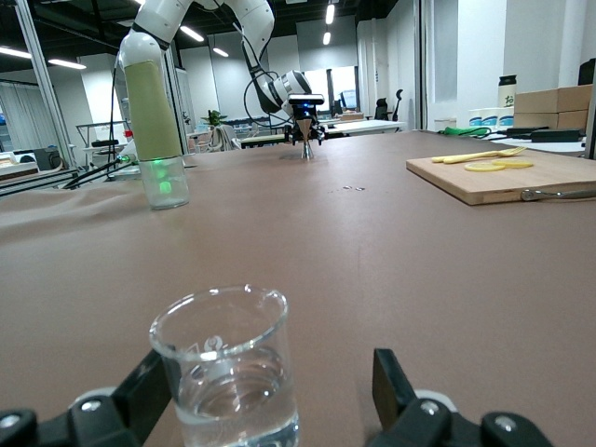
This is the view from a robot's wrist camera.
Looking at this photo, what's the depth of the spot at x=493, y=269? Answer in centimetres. The depth of the spot at x=493, y=269 is 26.6 cm.
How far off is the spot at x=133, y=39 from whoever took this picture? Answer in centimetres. The range from the camera to the spot at x=133, y=39 is 88.8 cm.
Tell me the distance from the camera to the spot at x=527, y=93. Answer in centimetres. The camera is separated from the spot at x=527, y=93 by 117.0 cm.
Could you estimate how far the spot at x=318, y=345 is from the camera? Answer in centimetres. The spot at x=318, y=345 lies at roughly 20.1 cm from the camera.
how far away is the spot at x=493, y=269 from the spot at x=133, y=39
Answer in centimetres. Between the spot at x=133, y=39 and the spot at x=493, y=269, the distance is 97.0 cm.
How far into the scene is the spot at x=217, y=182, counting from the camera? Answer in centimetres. Looking through the camera, the spot at x=217, y=182 is about 82.5 cm away.
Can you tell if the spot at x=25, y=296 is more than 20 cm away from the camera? Yep
